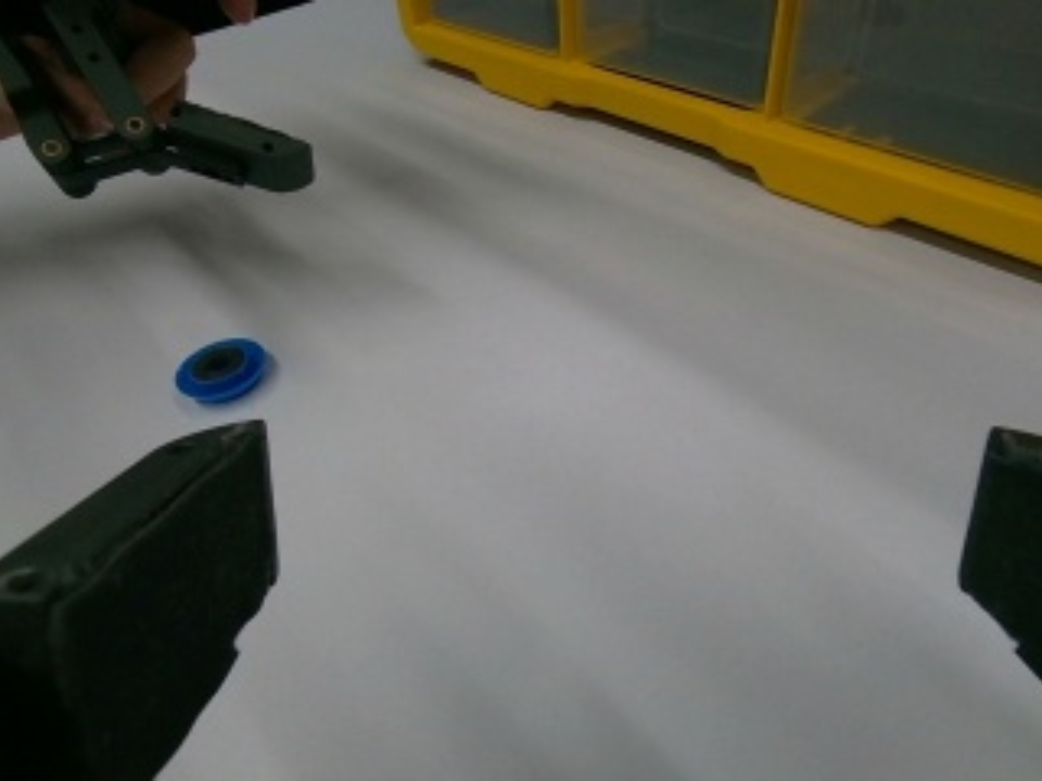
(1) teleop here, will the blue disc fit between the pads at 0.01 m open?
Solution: No.
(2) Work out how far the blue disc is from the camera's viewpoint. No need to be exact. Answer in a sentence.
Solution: The range from the camera to the blue disc is 0.23 m.
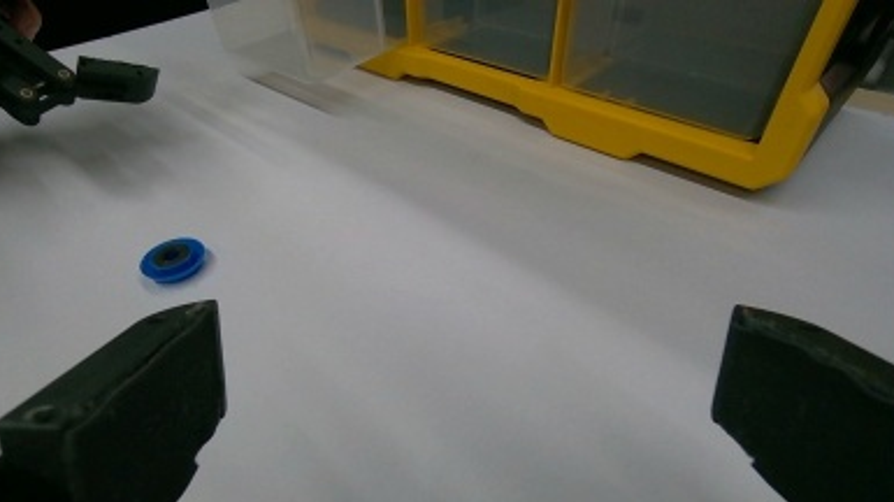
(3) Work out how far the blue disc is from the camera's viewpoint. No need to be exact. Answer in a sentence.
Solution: The range from the camera to the blue disc is 0.23 m.
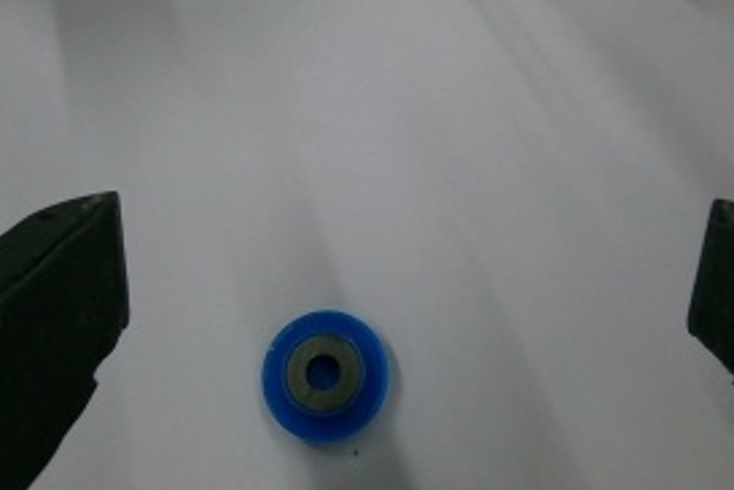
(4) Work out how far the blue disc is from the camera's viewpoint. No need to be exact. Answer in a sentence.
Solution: The range from the camera to the blue disc is 0.14 m.
